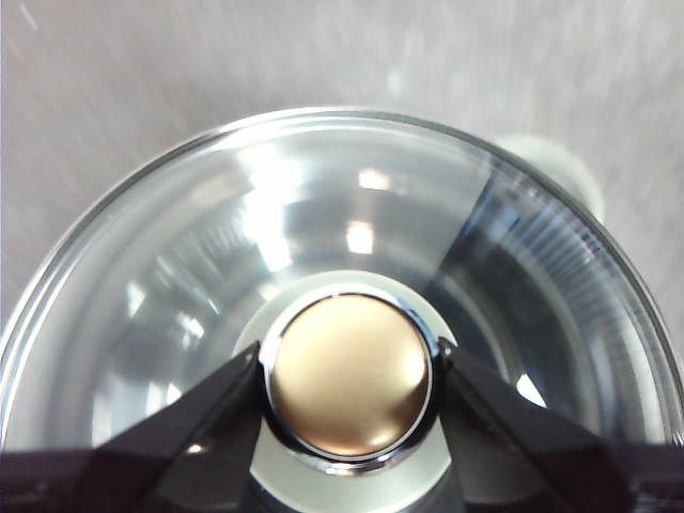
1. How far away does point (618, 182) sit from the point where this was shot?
Looks like 14.8 in.
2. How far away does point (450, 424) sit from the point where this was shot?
Looks like 4.3 in.
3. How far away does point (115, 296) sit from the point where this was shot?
Looks like 7.3 in.
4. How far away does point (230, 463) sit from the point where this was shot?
Looks like 3.8 in.
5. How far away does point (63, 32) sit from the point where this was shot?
Looks like 15.6 in.
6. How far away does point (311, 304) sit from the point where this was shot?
Looks like 4.5 in.
